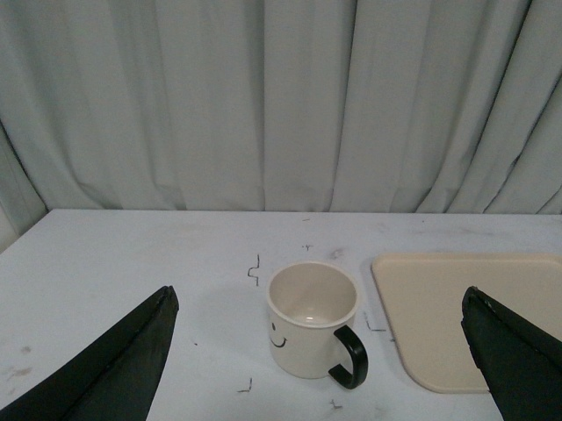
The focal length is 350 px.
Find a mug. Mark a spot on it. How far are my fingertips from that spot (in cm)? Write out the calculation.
Where the fingertips would meet: at (311, 289), depth ≈ 10.2 cm
Mug: at (313, 297), depth ≈ 41.6 cm
Forward = object depth − fingertip depth = 41.6 − 10.2 = 31.4 cm
Right of the fingertips ≈ 3.0 cm
Down from the fingertips ≈ 7.6 cm
Straight-line distance = √(forward² + right² + down²) = √(31.4² + 3.0² + 7.6²) = 32.4 cm
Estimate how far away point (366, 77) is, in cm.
48.4
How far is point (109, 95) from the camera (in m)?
0.49
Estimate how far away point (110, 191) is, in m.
0.61
